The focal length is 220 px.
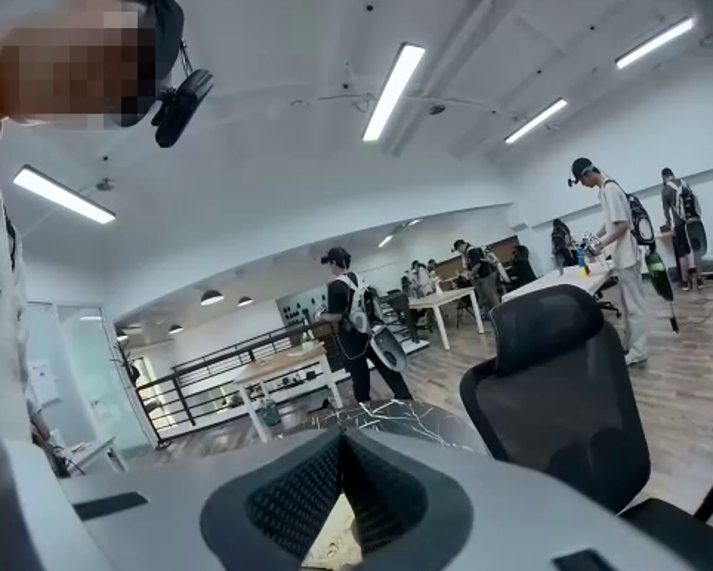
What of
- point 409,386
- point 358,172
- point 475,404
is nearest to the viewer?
point 475,404

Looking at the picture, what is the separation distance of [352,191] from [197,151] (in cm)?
254.1

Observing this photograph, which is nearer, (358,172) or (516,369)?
(516,369)

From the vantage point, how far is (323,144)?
11.753ft

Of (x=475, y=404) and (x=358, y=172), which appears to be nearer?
(x=475, y=404)

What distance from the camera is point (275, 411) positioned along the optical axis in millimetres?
2468

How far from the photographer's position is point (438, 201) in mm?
4351

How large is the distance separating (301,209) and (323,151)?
48.47 inches

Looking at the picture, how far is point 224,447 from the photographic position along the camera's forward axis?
203.3cm

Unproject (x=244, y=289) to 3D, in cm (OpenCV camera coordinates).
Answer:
(-293.3, 4.2, 543.5)

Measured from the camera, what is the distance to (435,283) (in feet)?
13.087

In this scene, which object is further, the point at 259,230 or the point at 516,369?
the point at 259,230

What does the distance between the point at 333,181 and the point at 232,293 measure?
12.556ft

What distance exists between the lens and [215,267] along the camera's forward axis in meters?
3.022

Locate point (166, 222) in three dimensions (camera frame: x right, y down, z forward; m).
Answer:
(-3.041, -1.137, 2.886)

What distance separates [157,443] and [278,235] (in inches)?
154.60

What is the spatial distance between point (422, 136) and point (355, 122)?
1526mm

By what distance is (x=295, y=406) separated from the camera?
288.4cm

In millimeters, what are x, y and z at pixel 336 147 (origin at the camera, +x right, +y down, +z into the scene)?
(-325, -2512, 3761)

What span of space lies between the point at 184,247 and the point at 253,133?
6.623 feet

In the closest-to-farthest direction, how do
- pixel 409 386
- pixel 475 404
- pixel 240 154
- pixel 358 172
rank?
pixel 475 404
pixel 409 386
pixel 240 154
pixel 358 172

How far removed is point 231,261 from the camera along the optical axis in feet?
10.182

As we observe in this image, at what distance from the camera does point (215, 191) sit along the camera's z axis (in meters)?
3.176
